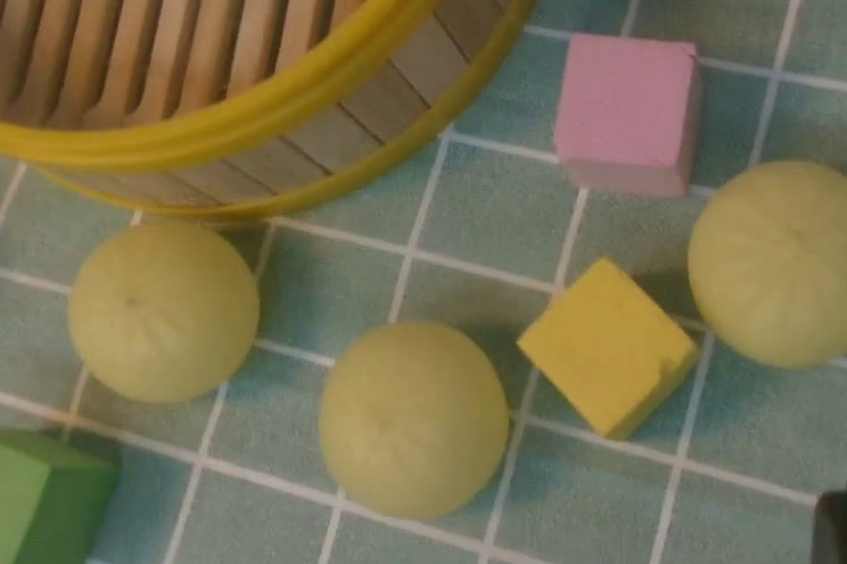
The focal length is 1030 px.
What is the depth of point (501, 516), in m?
0.303
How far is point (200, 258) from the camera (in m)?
0.303
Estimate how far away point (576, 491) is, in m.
0.300
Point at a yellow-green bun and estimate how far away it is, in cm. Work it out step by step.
Pixel: (792, 264)
Edge pixels: (792, 160), (792, 367)
Size in pixels = 367 - 160 = 207 px
Real size ≈ 5.5 cm
Distance = focal length × real size / size in pixels = 1030 × 5.5 / 207 = 27.4 cm
